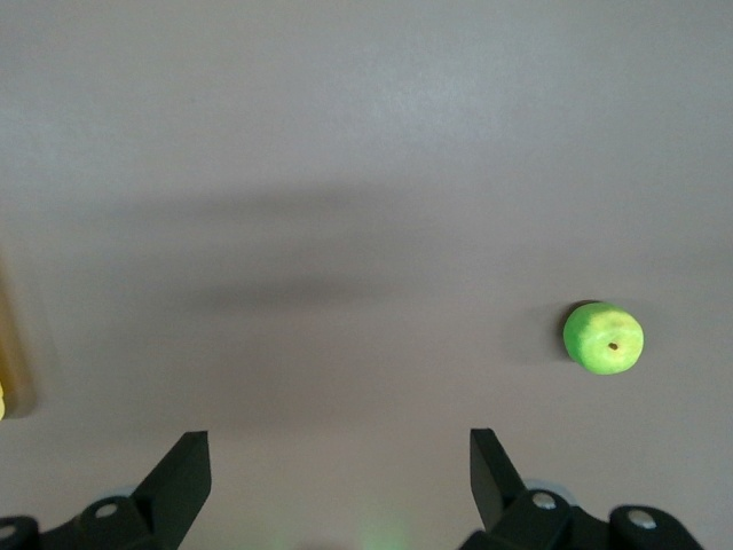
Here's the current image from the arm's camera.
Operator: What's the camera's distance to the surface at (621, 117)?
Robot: approximately 0.480 metres
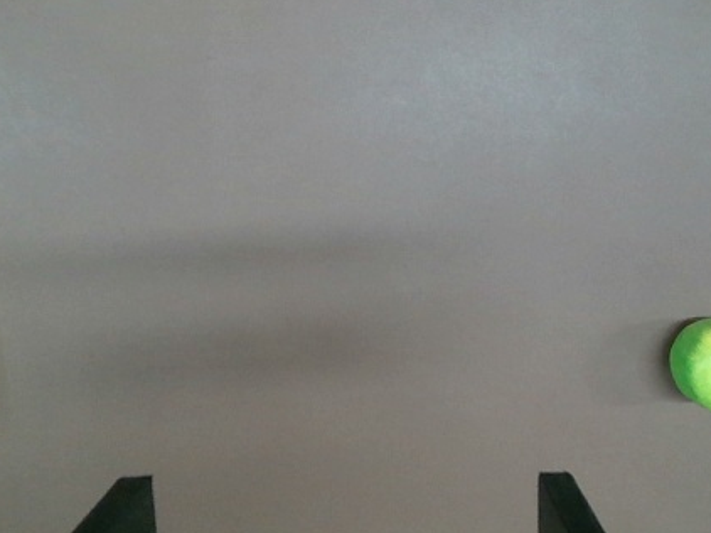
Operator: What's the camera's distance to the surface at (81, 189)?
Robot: approximately 0.610 metres
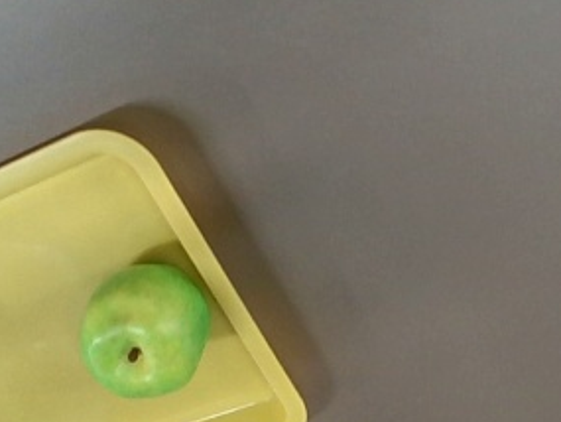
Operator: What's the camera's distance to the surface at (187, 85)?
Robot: approximately 0.448 metres
